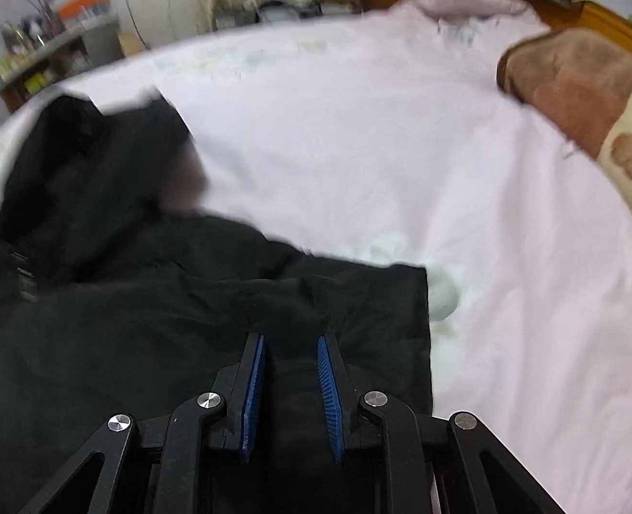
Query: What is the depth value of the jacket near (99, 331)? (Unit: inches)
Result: 3.9
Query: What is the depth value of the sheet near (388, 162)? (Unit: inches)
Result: 10.1
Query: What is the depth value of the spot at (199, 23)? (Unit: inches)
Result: 45.5
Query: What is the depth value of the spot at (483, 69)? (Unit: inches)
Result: 18.8
